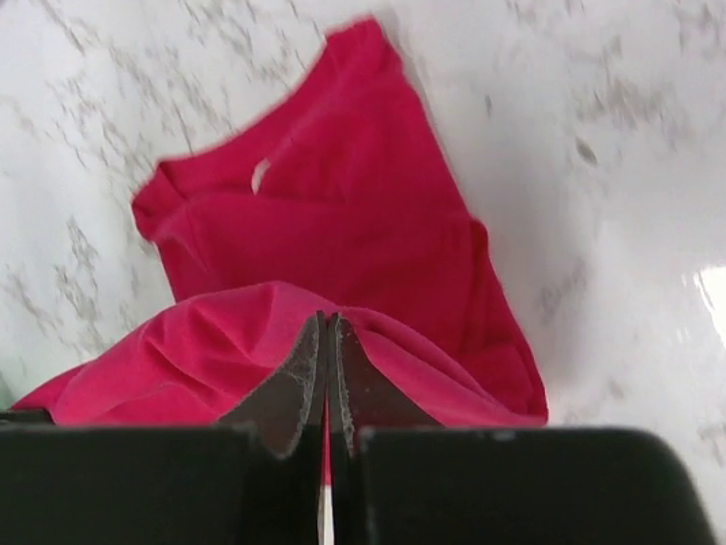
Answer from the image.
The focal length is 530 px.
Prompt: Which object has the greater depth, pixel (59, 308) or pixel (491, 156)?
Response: Pixel (59, 308)

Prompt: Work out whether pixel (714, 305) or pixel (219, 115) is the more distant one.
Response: Pixel (219, 115)

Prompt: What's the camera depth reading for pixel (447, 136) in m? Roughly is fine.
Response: Roughly 0.30 metres

